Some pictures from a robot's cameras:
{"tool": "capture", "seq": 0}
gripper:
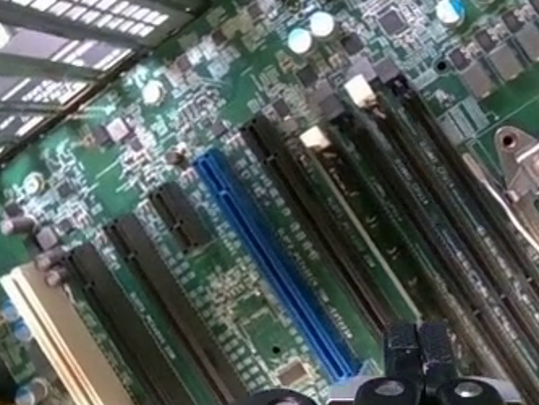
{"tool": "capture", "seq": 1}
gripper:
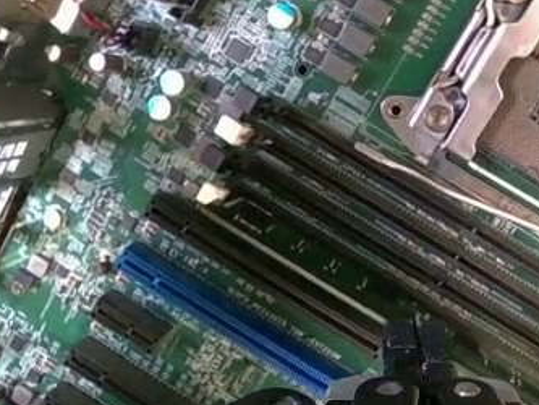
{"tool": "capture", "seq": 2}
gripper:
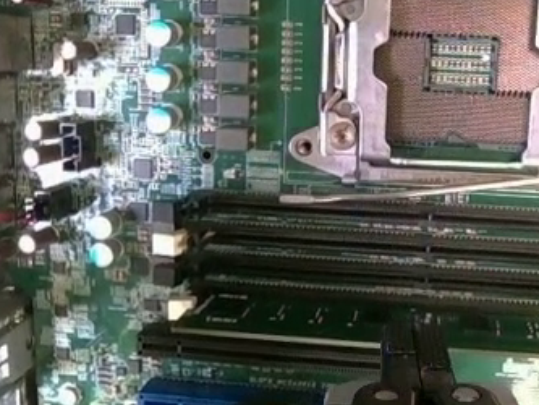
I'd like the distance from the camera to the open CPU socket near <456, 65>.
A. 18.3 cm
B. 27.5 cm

A. 18.3 cm

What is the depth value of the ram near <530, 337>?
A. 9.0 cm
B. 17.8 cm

B. 17.8 cm

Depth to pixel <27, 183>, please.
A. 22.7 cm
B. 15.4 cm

A. 22.7 cm

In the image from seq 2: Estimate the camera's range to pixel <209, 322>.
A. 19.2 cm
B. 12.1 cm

A. 19.2 cm

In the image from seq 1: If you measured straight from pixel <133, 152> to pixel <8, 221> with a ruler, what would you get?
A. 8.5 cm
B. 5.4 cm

B. 5.4 cm

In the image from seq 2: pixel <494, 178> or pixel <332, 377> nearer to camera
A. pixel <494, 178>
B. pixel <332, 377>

A. pixel <494, 178>

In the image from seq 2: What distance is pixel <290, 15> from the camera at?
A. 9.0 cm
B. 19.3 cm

B. 19.3 cm

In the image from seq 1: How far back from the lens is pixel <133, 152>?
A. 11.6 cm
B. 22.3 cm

B. 22.3 cm

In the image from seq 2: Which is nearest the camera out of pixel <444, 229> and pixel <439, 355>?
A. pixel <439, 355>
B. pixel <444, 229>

A. pixel <439, 355>

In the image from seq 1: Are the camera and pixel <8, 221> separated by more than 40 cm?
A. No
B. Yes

A. No

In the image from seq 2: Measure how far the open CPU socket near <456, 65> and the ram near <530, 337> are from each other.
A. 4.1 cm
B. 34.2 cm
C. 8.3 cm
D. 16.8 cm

C. 8.3 cm

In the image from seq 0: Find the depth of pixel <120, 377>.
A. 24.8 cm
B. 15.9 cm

A. 24.8 cm

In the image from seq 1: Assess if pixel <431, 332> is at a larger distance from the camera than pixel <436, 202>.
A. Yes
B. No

B. No

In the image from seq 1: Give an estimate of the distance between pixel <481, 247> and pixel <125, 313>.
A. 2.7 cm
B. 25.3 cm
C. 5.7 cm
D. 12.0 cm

D. 12.0 cm

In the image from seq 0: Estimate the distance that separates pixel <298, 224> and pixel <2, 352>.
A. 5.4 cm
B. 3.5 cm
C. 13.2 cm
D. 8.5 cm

C. 13.2 cm

